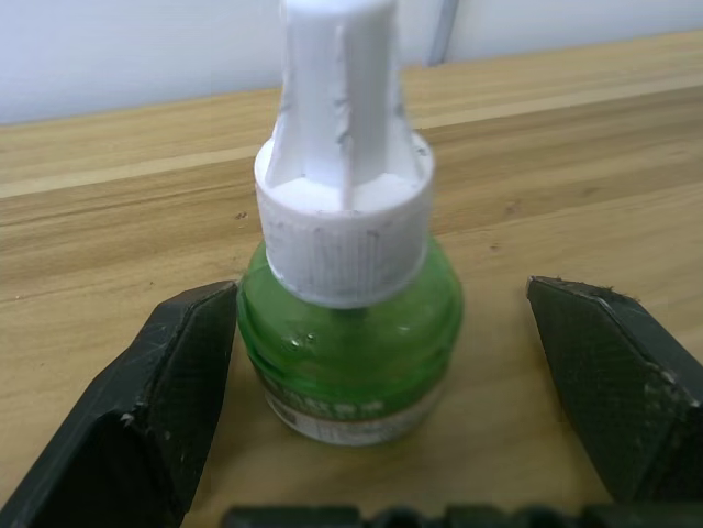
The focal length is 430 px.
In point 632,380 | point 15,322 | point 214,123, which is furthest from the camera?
point 214,123

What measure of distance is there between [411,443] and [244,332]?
42mm

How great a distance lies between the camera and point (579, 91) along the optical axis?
0.637 ft

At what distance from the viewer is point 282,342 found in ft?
0.24

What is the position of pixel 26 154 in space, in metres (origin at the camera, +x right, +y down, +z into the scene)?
(-0.124, -0.041, 0.161)

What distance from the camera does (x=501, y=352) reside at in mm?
101

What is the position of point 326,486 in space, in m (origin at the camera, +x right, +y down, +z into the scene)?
(-0.005, 0.045, 0.085)

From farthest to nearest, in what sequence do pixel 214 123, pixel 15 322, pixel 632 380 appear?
pixel 214 123 > pixel 15 322 > pixel 632 380

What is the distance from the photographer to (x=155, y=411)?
0.197 ft

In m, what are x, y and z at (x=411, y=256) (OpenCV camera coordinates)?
(0.009, -0.001, 0.062)

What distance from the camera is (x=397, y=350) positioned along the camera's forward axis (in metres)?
0.07

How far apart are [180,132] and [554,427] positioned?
0.16m

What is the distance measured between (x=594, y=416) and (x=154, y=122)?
0.18 metres

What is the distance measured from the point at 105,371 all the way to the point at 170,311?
0.01 meters

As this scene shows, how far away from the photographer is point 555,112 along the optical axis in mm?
181

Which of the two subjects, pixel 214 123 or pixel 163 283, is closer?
pixel 163 283

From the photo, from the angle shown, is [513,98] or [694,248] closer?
[694,248]

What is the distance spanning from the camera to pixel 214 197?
0.465 feet

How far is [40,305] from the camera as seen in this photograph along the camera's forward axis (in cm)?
11.2

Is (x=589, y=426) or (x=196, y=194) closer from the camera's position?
(x=589, y=426)

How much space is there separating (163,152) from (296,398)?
123 millimetres

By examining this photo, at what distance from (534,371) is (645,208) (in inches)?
3.18

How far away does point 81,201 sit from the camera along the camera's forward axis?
0.14 meters
